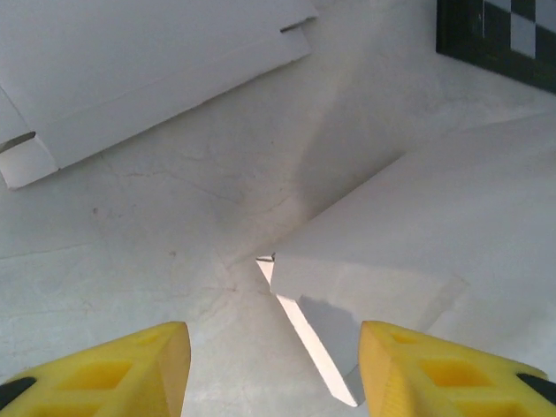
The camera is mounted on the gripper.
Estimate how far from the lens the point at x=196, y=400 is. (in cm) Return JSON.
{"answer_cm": 25.1}
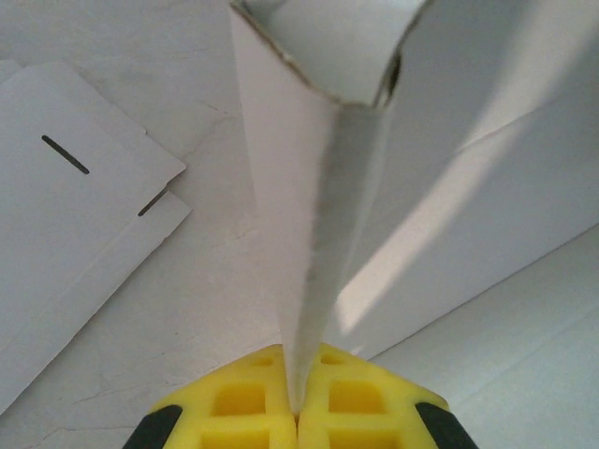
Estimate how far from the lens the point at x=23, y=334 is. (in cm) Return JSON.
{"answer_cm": 22.7}
